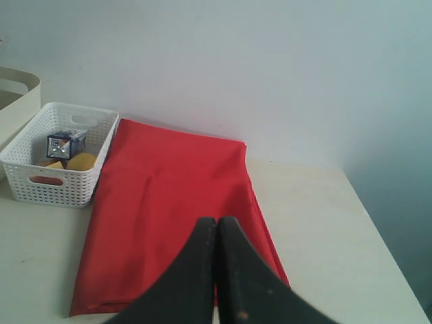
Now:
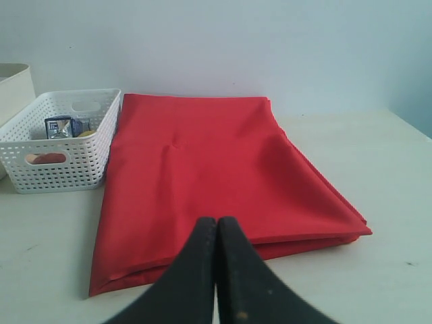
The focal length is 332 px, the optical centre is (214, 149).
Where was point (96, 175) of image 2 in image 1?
[86, 199]
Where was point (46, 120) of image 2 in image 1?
[48, 136]
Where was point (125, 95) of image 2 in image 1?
[121, 120]
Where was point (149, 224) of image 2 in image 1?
[124, 258]
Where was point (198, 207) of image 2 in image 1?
[165, 247]
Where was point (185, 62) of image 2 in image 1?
[181, 101]
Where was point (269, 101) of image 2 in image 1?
[245, 147]
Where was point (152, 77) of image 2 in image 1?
[148, 106]
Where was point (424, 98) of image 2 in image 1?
[374, 170]
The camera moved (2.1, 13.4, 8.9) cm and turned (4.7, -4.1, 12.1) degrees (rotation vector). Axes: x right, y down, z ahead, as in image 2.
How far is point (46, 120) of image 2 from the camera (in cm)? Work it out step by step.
Same point in image 1: (48, 136)
Lens distortion: small
With the camera's turn undone = (48, 136) rotated by (-4.7, 4.1, -12.1) degrees = (80, 195)
Shift in y = 195 - 120 = 75 px
Pixels from centre = 195 - 149 = 46 px
Depth = (focal length * move down - pixels from centre * move ahead) / shift = (332 * 13.4 - 46 * 8.9) / 75 = (4448.8 - 409.4) / 75 = 4039.4 / 75 = 53.9 cm
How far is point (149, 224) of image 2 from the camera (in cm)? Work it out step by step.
Same point in image 1: (124, 258)
Lens distortion: small
With the camera's turn undone = (124, 258) rotated by (-4.7, 4.1, -12.1) degrees = (174, 302)
Shift in y = 302 - 224 = 78 px
Pixels from centre = 302 - 149 = 153 px
Depth = (focal length * move down - pixels from centre * move ahead) / shift = (332 * 13.4 - 153 * 8.9) / 78 = (4448.8 - 1361.7) / 78 = 3087.1 / 78 = 39.6 cm
